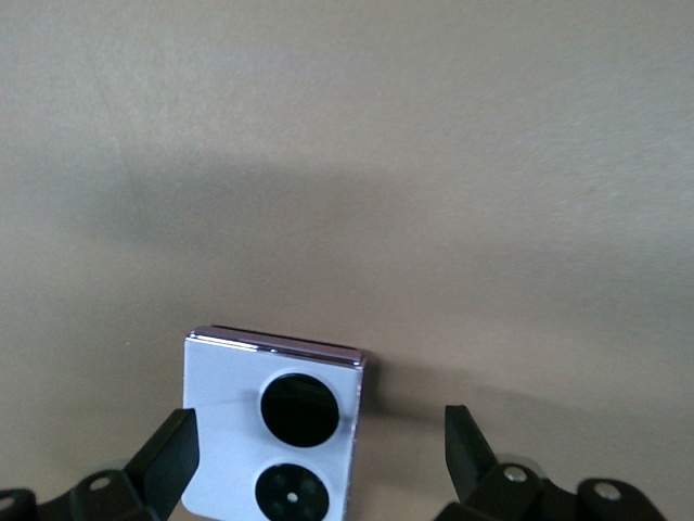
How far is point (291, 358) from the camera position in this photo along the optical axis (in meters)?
0.159

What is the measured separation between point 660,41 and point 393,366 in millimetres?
146

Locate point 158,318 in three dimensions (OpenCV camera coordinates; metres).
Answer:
(-0.084, 0.025, 0.184)

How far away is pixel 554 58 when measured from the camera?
14.2 centimetres

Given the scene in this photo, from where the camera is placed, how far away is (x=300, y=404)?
16.0cm

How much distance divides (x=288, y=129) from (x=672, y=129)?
0.134 meters

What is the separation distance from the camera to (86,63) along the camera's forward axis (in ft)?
0.555

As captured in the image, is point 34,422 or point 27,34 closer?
point 27,34

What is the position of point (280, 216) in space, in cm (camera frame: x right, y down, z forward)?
(-2.8, -1.8, 16.7)

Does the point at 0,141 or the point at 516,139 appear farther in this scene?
the point at 0,141

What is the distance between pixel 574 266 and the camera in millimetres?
153

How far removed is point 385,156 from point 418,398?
98 mm

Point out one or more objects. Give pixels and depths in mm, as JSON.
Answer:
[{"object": "pale lavender phone", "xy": [272, 435], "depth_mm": 166}]

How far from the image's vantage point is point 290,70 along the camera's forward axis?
0.157 m

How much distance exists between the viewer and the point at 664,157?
142 millimetres

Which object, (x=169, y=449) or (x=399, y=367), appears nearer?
(x=169, y=449)

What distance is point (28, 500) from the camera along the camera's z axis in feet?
0.322

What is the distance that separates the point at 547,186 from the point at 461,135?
0.036m
